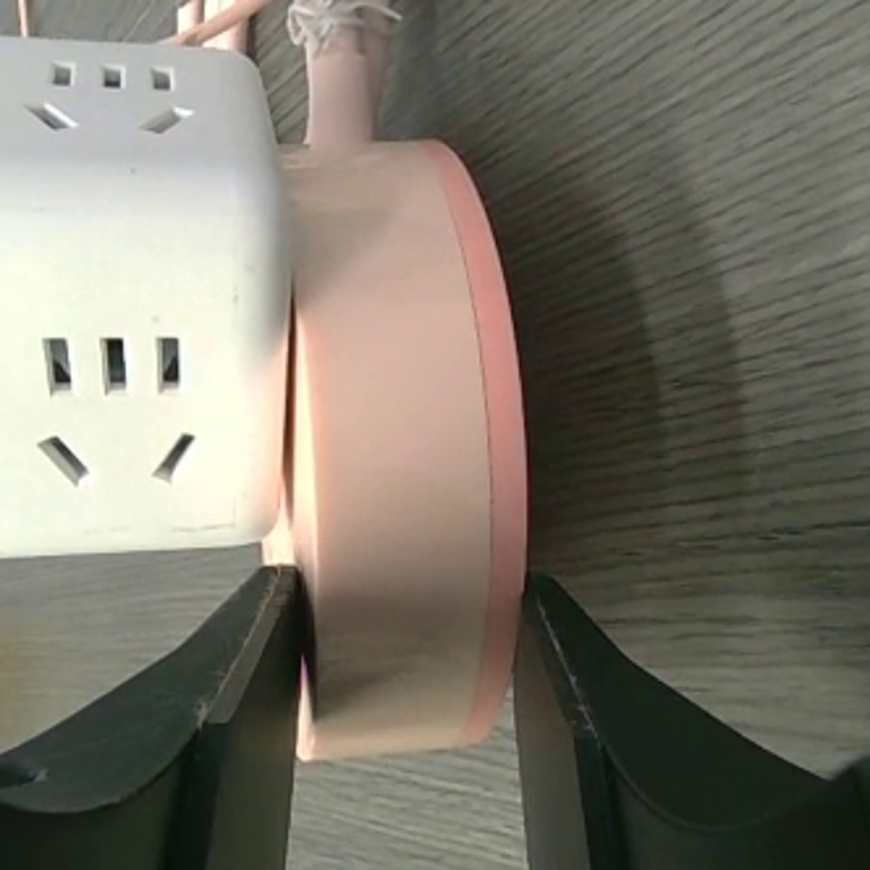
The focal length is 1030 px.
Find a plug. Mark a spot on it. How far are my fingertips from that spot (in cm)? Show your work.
Where the fingertips would meet: pixel (411, 599), depth: about 14.9 cm
Plug: pixel (22, 239), depth: about 11.0 cm
Forward = object depth - fingertip depth = 11.0 - 14.9 = -3.9 cm
Right of the fingertips: about -4.1 cm
Down from the fingertips: about -4.3 cm
Straight-line distance = sqrt(forward^2 + right^2 + down^2) = sqrt((-3.9)^2 + (-4.1)^2 + (-4.3)^2) = 7.1 cm
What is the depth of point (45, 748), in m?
0.082
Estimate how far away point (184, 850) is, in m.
0.076
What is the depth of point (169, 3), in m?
0.279
